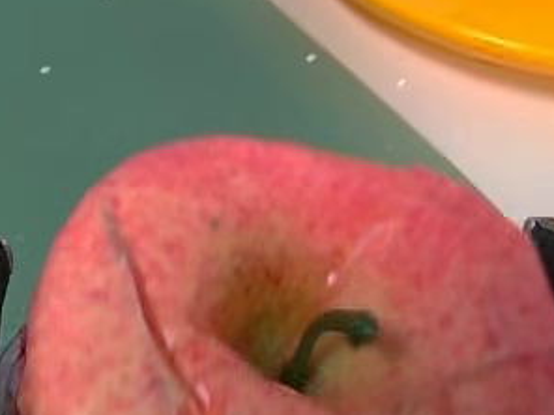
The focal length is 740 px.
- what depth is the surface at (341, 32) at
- roughly 22.6 cm
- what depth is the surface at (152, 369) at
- roughly 6.9 cm
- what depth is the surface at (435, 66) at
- roughly 21.6 cm
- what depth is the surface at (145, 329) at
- roughly 7.2 cm
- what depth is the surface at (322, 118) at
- roughly 19.8 cm
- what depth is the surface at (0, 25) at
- roughly 21.9 cm
